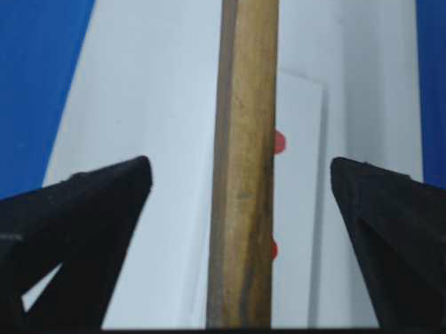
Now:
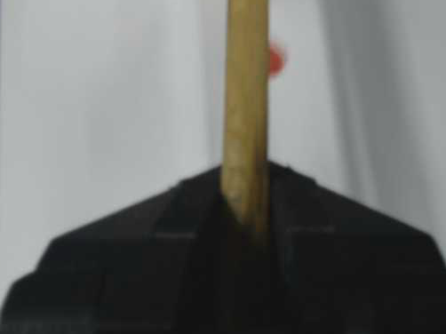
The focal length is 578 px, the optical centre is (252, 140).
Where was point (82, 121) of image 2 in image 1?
hidden
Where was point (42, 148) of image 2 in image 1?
hidden
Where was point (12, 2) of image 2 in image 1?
[78, 141]
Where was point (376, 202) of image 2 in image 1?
out of view
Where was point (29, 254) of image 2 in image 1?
out of view
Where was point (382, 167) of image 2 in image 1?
out of view
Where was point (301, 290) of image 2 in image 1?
on the gripper
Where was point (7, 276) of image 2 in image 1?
out of view
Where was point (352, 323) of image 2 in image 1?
on the gripper
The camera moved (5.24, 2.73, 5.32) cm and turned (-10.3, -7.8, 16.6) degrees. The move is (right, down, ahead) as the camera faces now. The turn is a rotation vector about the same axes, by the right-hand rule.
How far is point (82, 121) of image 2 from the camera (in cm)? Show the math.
In image 1: hidden, so can't triangulate
Depth by eye ~ 24.5 cm
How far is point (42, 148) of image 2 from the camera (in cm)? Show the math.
In image 1: hidden, so can't triangulate
Depth by eye ~ 24.0 cm
